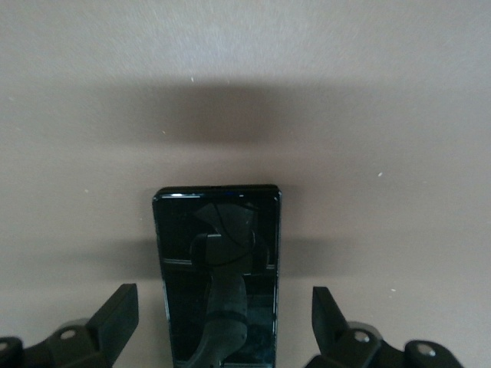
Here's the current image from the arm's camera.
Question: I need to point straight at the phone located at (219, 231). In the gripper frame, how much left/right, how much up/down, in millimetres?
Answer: left: 5 mm; up: 33 mm

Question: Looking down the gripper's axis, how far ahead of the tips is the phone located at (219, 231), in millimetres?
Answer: 6 mm

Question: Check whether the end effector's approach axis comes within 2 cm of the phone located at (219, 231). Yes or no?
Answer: no

